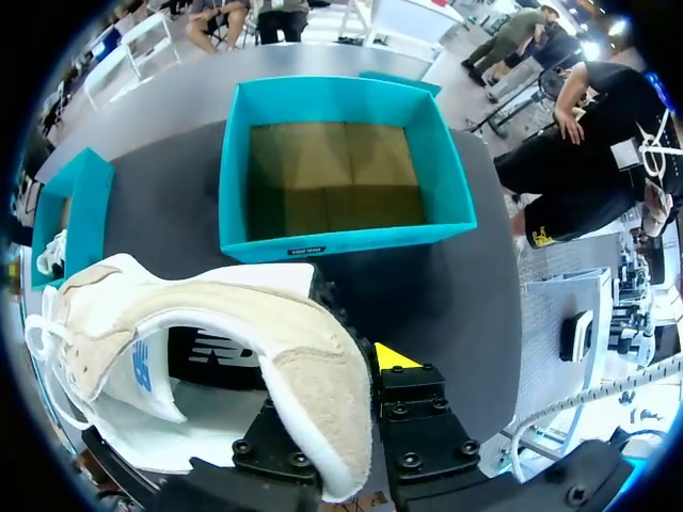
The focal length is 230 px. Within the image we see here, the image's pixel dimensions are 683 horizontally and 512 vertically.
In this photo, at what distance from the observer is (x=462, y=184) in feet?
1.09

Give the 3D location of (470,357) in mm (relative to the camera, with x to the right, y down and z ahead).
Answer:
(274, 231, 458)

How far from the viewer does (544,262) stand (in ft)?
5.69

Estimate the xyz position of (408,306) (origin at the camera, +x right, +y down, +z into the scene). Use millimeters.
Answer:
(102, 87, 430)

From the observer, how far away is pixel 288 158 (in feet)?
1.29

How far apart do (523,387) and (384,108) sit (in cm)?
248.2

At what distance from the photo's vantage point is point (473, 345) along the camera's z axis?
1.518 ft

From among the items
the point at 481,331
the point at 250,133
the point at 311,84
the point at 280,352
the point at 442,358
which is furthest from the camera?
the point at 481,331

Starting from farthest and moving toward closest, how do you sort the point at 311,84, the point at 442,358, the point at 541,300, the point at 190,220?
the point at 541,300, the point at 442,358, the point at 190,220, the point at 311,84

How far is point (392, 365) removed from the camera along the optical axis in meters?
0.09

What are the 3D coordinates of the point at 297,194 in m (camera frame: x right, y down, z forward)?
(-0.110, -0.125, 0.391)

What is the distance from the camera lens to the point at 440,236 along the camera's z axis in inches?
14.97

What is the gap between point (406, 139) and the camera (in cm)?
46.6

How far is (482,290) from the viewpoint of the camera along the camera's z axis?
48.4cm

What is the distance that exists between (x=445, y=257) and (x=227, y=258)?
0.44 metres

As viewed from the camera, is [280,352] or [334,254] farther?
[334,254]

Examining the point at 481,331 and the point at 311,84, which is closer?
the point at 311,84

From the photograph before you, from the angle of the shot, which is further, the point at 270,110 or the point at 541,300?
the point at 541,300

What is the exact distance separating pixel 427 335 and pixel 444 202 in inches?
10.63

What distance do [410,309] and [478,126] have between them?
191.5 cm

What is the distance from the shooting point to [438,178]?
1.286 ft

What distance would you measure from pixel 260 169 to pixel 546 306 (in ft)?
8.53

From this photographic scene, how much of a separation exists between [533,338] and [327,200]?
226.4cm
